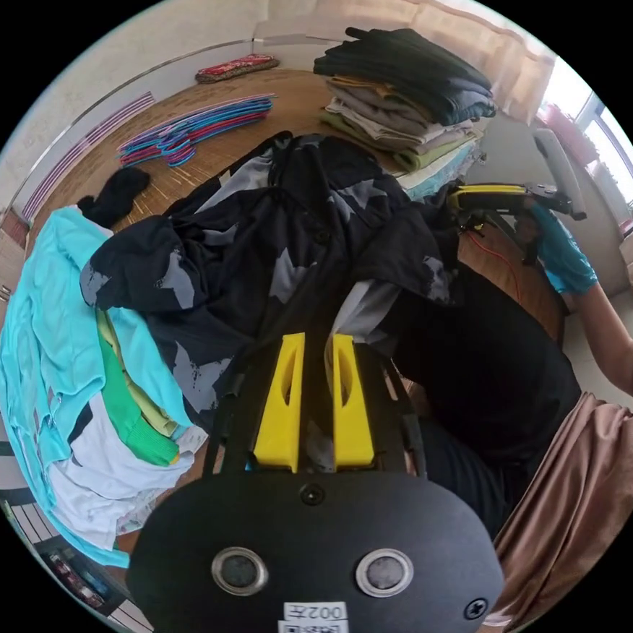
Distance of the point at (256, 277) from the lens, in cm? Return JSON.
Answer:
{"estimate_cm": 24.6}
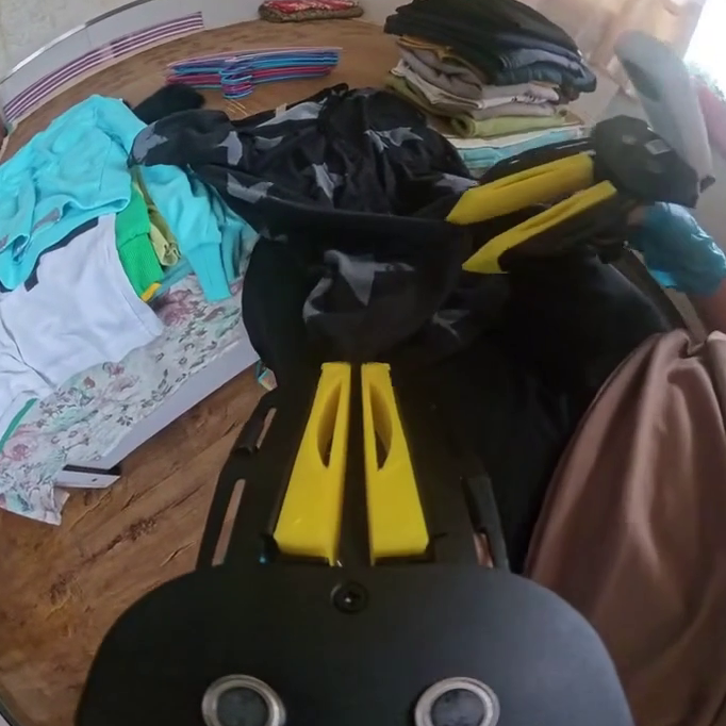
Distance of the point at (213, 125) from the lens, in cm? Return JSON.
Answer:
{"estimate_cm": 33.0}
